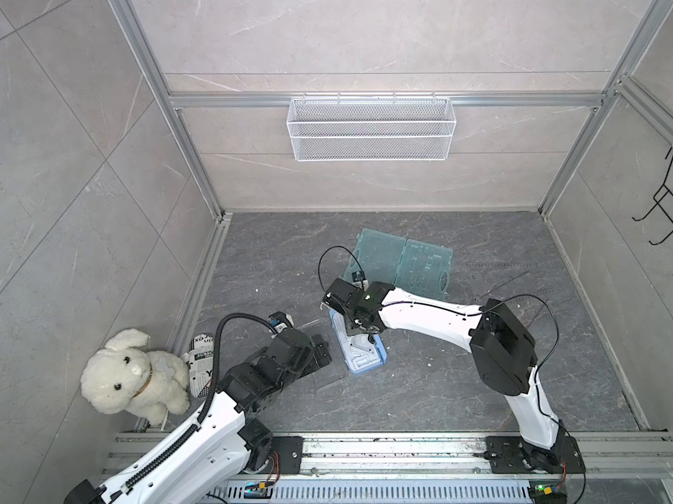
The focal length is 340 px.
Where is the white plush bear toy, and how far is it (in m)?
(158, 385), 0.762 m
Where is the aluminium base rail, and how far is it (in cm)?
(325, 455), 76.5 cm
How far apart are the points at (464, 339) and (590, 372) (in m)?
0.582
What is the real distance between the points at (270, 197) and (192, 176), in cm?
25.8
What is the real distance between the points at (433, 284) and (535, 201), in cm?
55.7
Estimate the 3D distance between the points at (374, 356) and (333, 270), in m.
0.306
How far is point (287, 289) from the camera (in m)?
1.032
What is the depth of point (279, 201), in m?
1.256
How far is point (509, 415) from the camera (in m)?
0.807
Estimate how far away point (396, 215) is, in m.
1.221
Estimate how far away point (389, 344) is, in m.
0.918
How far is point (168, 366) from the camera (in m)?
0.805
